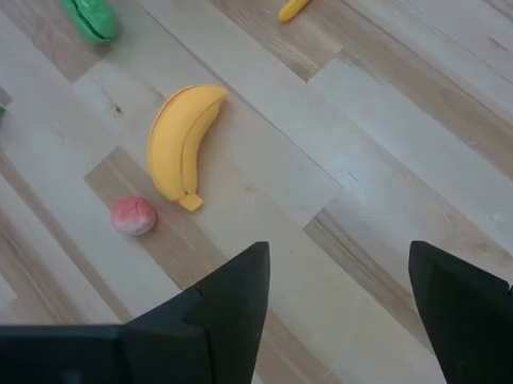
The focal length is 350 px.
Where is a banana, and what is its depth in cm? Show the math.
Position in the image: (189, 111)
Opposite edges: (168, 198), (194, 86)
Apparent span = √((194 − 168)² + (198 − 86)²) = 115 px
Physical span ≈ 8.5 cm
Depth = focal length × physical span / apparent span = 350 × 8.5 / 115 = 25.9 cm
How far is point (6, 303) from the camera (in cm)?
24.8
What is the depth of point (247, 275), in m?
0.079
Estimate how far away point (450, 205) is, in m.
0.250
